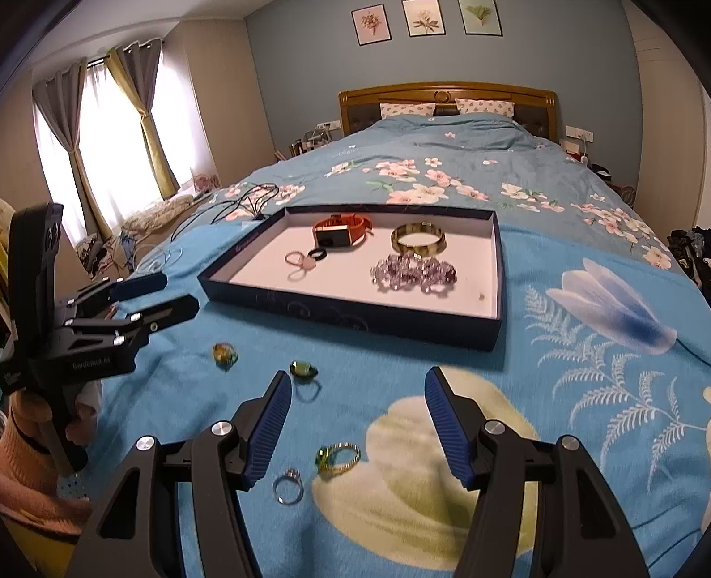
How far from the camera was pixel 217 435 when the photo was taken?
0.216 feet

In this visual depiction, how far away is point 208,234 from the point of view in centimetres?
47.0

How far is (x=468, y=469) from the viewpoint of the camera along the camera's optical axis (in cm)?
5.9

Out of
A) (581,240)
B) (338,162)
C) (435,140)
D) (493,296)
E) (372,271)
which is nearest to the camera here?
(493,296)

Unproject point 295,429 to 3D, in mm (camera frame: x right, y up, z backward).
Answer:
(-38, -87, -153)

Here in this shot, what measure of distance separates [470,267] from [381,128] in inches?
73.06

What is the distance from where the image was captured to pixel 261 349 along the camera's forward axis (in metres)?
0.21

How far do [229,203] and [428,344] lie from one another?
100.5 cm

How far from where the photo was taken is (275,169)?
125.2 centimetres

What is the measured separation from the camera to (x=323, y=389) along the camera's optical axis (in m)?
0.17

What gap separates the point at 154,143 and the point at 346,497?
277.8 cm

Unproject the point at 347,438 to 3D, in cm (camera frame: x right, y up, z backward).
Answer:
(-0.5, -8.7, -14.4)

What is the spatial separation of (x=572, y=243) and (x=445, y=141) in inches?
48.57

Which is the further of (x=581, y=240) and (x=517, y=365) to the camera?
(x=581, y=240)

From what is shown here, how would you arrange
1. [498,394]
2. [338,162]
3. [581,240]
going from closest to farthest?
[498,394] < [581,240] < [338,162]

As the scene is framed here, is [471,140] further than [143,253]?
No

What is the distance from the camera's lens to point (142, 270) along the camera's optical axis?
0.41 metres

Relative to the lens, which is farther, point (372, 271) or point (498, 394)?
point (372, 271)

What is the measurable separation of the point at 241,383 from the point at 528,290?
256mm

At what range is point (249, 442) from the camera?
6.7cm

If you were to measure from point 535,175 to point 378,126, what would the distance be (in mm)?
1333

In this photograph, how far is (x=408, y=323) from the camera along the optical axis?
0.612ft

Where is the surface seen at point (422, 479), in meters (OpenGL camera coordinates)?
(0.035, -0.099, -0.116)
